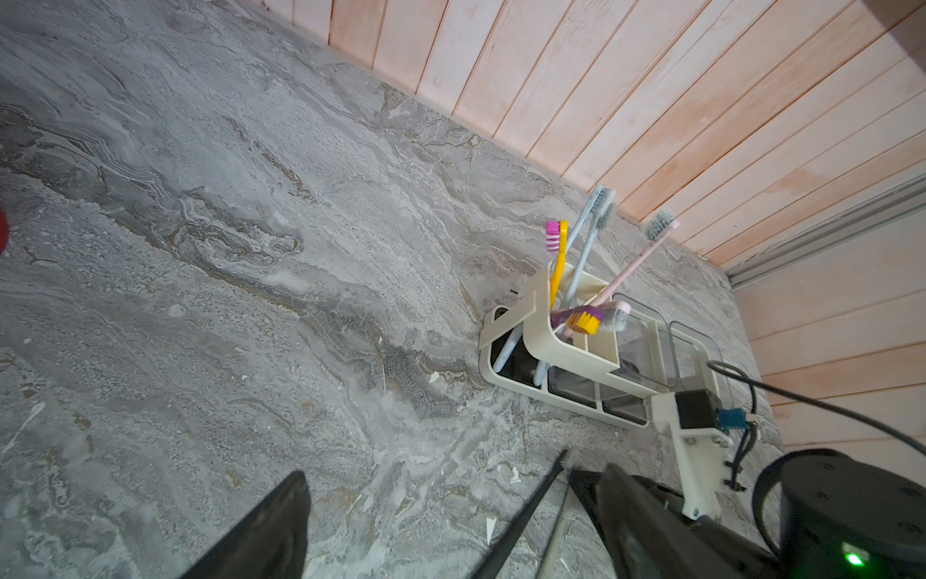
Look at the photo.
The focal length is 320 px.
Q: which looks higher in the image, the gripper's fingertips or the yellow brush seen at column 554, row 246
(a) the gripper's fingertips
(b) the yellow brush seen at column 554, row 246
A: (b)
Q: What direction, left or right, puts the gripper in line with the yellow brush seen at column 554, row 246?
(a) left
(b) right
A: (b)
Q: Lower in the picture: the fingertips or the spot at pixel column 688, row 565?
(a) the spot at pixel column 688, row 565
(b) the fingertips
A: (a)
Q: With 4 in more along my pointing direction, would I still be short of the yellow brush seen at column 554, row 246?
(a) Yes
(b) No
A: (a)
